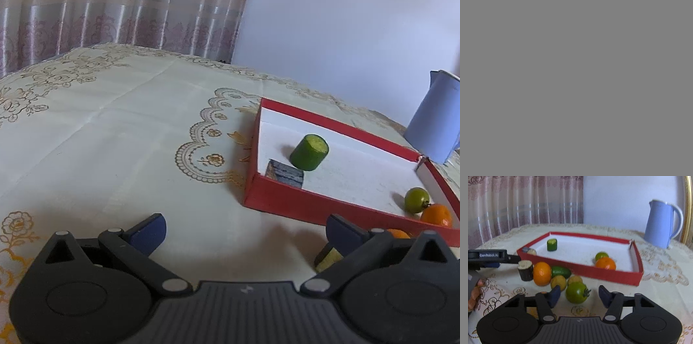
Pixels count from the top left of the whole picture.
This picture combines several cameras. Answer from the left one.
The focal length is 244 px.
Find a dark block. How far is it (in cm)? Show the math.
Location: (285, 174)
Edge pixels: (266, 167), (303, 181)
Span in pixels = √((303 − 266)² + (181 − 167)²) = 40 px
True span ≈ 3.1 cm
Distance from the camera = focal length × true span / span in pixels = 244 × 3.1 / 40 = 18.9 cm
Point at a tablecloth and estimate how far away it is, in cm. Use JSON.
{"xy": [106, 133], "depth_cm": 22.3}
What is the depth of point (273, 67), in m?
1.220
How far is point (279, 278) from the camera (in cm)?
14.4
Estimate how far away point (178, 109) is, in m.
0.310
